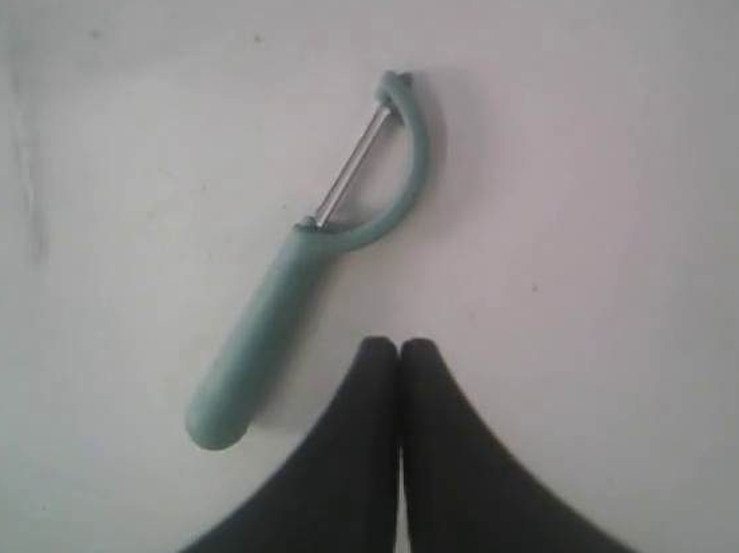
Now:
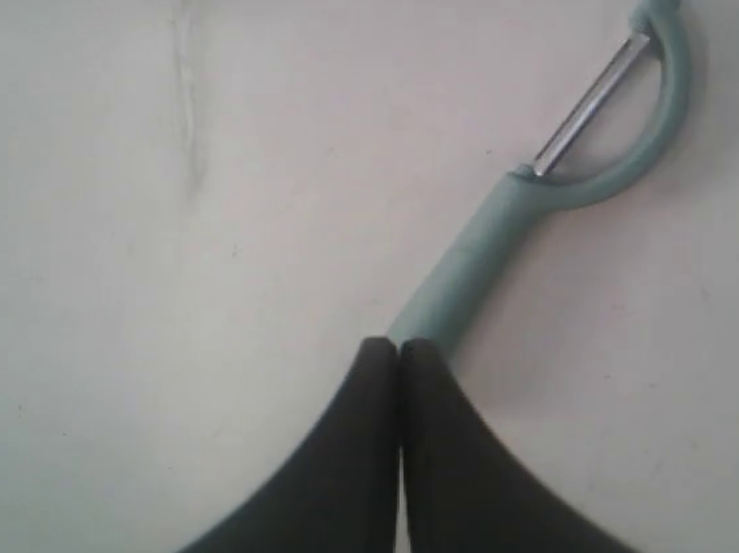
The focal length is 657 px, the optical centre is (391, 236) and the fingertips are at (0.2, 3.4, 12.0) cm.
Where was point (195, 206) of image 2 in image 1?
[41, 269]
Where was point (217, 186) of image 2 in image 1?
[58, 250]
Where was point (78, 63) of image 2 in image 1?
out of view
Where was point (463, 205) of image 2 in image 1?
[263, 254]
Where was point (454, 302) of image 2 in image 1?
[260, 340]
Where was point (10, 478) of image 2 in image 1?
out of view
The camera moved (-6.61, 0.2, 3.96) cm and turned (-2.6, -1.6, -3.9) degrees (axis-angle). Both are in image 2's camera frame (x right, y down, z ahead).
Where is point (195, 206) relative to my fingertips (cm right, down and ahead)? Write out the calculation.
Same point in image 1: (41, 269)
Lens distortion: small
With the camera's turn undone = (41, 269) rotated by (2.6, 1.6, 3.9) degrees = (64, 216)
Parallax in x = 64 − 195 = -131 px
Pixels from centre = 64 − 391 = -327 px
Depth = (focal length × move right − pixels from centre × move ahead) ÷ parallax = (657 × (-6.61) − (-327) × 3.96) ÷ (-131) = (-4342.77 − (-1294.92)) ÷ (-131) = -3047.85 ÷ (-131) = 23.3 cm
Right of the camera = (x − centre x) × depth ÷ focal length = (195 − 391) × 23.3 ÷ 657 = -7.0 cm
Down from the camera = (y − centre y) × depth ÷ focal length = (206 − 236) × 23.3 ÷ 657 = -1.1 cm
From the fingertips = (right, down, depth) − fingertips = (-7.0, -1.1, 23.3) − (0.2, 3.4, 12.0) = (-7.2, -4.5, 11.3) cm
If I closed now, would that point be between the fingertips? no
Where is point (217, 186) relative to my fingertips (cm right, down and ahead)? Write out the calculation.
Same point in image 1: (58, 250)
Lens distortion: small
With the camera's turn undone = (58, 250) rotated by (2.6, 1.6, 3.9) degrees = (81, 198)
Parallax in x = 81 − 217 = -136 px
Pixels from centre = 81 − 391 = -310 px
Depth = (focal length × move right − pixels from centre × move ahead) ÷ parallax = (657 × (-6.61) − (-310) × 3.96) ÷ (-136) = (-4342.77 − (-1227.6)) ÷ (-136) = -3115.17 ÷ (-136) = 22.9 cm
Right of the camera = (x − centre x) × depth ÷ focal length = (217 − 391) × 22.9 ÷ 657 = -6.1 cm
Down from the camera = (y − centre y) × depth ÷ focal length = (186 − 236) × 22.9 ÷ 657 = -1.7 cm
From the fingertips = (right, down, depth) − fingertips = (-6.1, -1.7, 22.9) − (0.2, 3.4, 12.0) = (-6.3, -5.1, 10.9) cm
If I closed now, would that point be between the fingertips? no
